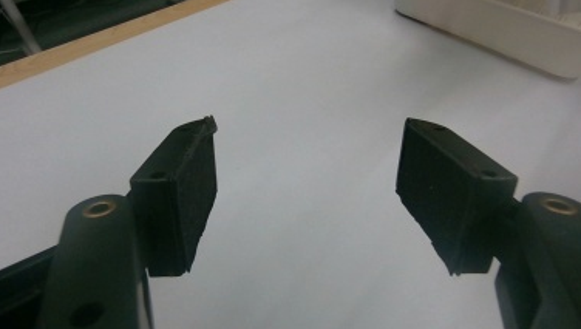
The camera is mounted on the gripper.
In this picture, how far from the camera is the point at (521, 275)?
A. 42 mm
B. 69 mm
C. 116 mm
B
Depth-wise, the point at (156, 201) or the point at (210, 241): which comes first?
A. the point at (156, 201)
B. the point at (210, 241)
A
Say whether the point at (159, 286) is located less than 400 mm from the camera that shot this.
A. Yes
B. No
A
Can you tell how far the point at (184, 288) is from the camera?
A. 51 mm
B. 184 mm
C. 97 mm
B
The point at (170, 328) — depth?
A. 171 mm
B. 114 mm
A
